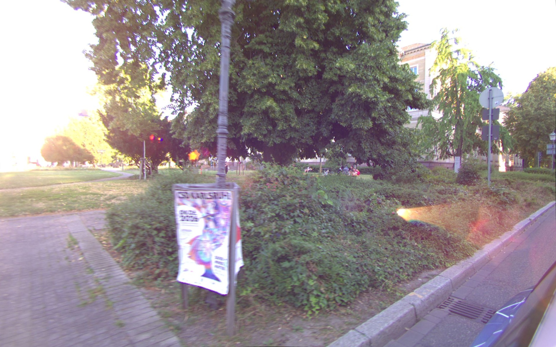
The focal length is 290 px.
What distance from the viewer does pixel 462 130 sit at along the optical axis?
107 feet

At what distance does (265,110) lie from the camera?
10.1m

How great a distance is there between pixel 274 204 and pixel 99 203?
6510 mm

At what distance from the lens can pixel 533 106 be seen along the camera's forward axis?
1376 inches

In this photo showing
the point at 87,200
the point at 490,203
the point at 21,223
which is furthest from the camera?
the point at 87,200

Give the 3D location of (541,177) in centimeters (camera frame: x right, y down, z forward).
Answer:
(1942, 48, 2093)

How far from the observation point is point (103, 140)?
20.0 metres

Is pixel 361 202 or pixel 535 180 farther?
pixel 535 180

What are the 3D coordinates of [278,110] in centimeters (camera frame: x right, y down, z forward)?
(15, -196, 974)

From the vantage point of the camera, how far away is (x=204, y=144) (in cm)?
1093

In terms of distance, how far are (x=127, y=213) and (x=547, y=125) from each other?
46418 millimetres

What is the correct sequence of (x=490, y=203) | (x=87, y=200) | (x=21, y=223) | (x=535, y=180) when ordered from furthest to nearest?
(x=535, y=180) > (x=87, y=200) > (x=490, y=203) > (x=21, y=223)

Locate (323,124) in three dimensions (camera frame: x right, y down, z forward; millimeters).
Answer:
(1835, -1639, 10696)

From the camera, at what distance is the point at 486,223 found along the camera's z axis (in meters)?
5.79

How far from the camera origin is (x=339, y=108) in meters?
9.10

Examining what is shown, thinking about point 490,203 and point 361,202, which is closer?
point 361,202

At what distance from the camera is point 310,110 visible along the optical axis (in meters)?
10.6

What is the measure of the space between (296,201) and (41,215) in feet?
21.7

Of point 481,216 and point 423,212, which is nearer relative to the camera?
point 481,216

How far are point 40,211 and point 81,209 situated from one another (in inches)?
35.1

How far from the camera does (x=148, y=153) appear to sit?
21.1 meters

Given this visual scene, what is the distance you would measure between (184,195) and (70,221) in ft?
18.1

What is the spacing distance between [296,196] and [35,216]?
660 centimetres
